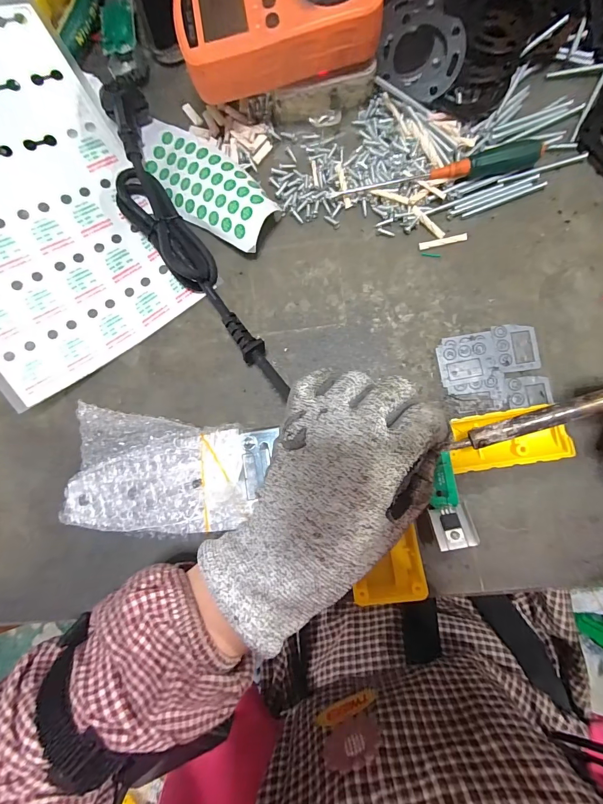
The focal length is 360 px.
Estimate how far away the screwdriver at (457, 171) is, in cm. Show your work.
Edge pixels: (330, 197), (544, 150)
True size across the view ≈ 15.9 cm
Size in pixels = √((544 - 330)² + (197 - 150)²) = 219 px
Depth = focal length · true size / size in pixels = 360 · 15.9 / 219 = 26.1 cm
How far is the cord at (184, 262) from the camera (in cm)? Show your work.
Edge pixels: (120, 79), (285, 404)
True size across the view ≈ 26.9 cm
Size in pixels = √((285 - 120)² + (404 - 79)²) = 364 px
Depth = focal length · true size / size in pixels = 360 · 26.9 / 364 = 26.6 cm
